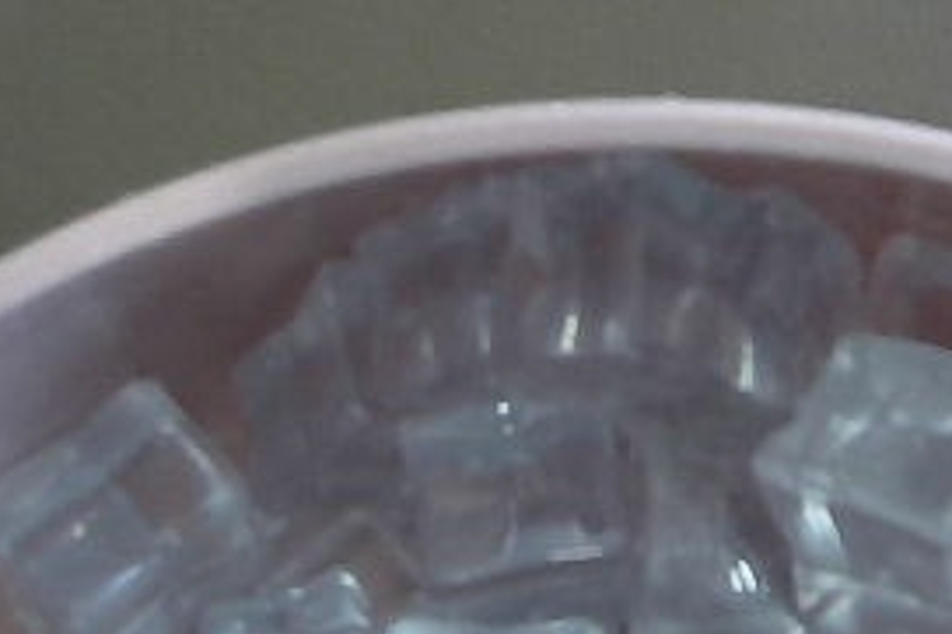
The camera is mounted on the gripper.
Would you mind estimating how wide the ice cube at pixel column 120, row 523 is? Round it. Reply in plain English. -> It measures about 3 cm.
